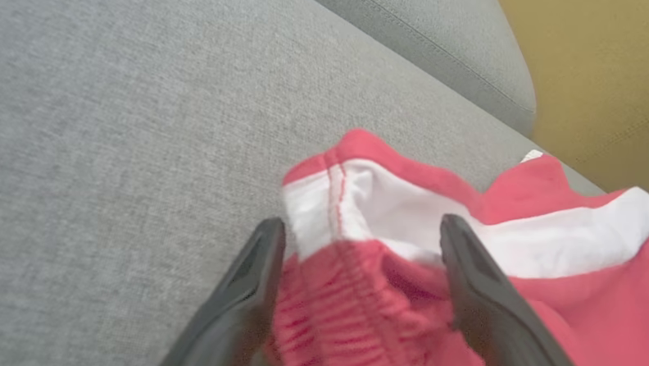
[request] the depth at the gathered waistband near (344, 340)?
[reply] I'd say 87 mm.
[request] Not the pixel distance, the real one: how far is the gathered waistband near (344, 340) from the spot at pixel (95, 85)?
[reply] It's about 109 mm.
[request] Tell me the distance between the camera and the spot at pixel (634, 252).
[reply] 186 mm from the camera.
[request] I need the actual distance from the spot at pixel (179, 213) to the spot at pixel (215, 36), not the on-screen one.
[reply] About 92 mm.
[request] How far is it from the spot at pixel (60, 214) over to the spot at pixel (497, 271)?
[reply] roughly 106 mm
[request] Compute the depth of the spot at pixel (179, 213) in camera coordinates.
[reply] Somewhere near 122 mm.
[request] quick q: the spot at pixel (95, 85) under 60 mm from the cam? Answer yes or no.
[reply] No.
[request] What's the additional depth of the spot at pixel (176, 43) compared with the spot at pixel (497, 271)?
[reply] My estimate is 82 mm.
